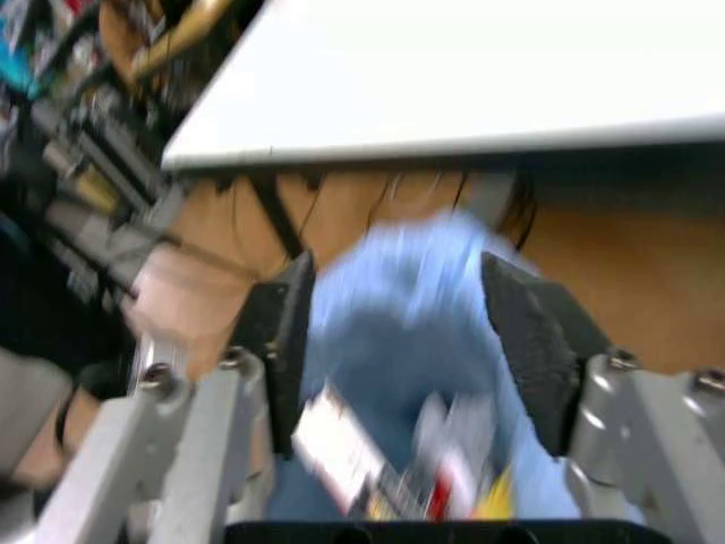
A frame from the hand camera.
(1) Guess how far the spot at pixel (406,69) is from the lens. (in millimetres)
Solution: 329
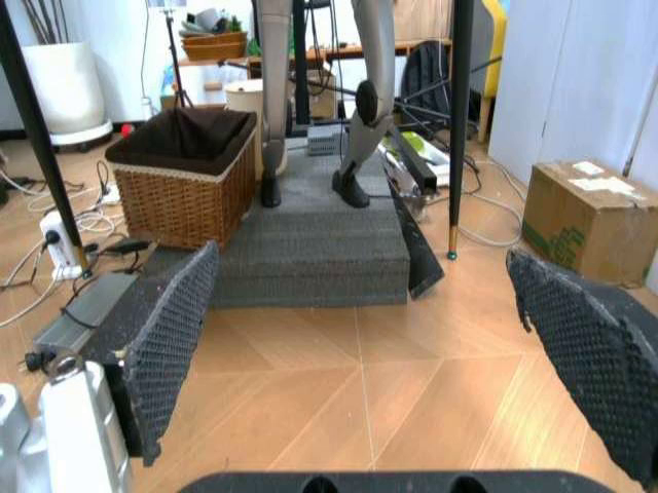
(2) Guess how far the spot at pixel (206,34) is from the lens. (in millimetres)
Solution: 2086
